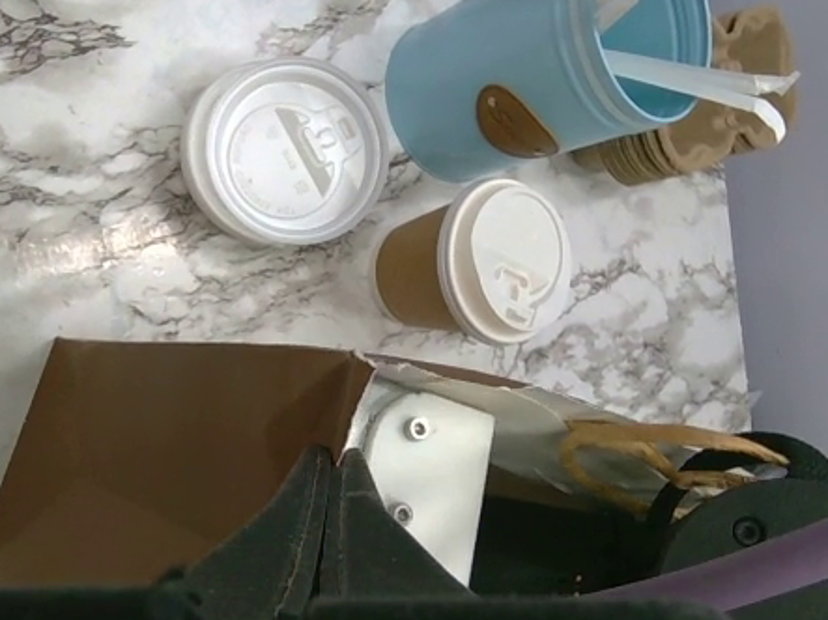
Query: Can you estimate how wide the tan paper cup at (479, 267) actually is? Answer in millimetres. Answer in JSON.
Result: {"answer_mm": 78}
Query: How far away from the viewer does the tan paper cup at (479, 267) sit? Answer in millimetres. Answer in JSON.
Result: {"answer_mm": 369}
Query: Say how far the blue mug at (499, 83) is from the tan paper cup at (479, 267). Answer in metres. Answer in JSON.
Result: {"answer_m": 0.105}
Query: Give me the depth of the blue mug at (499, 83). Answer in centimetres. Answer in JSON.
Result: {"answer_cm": 39.0}
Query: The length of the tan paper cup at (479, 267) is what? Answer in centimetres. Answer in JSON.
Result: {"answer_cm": 11.4}
